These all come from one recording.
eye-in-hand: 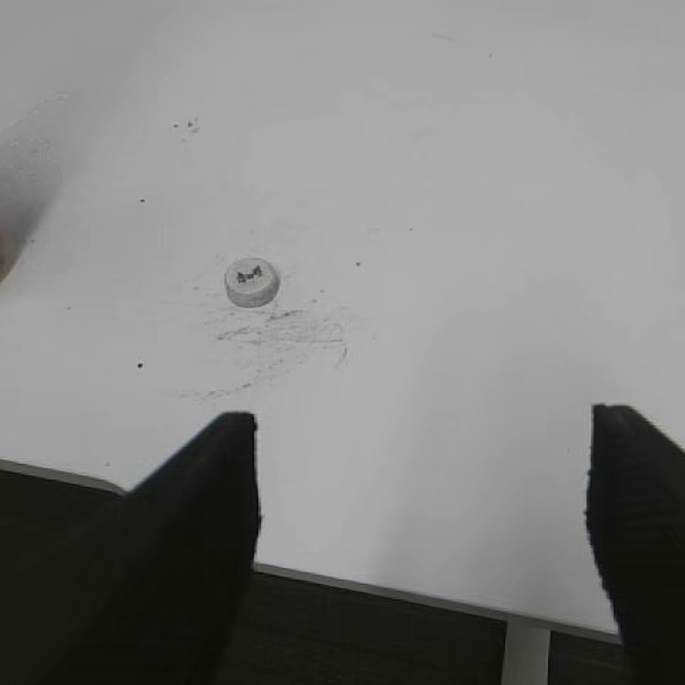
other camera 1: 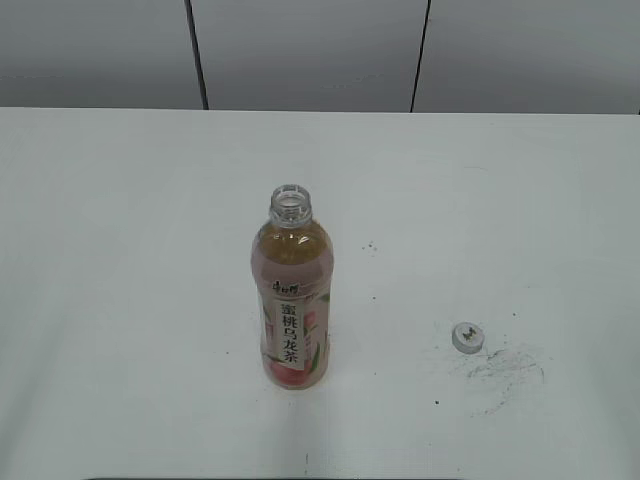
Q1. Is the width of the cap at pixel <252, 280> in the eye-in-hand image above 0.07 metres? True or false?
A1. False.

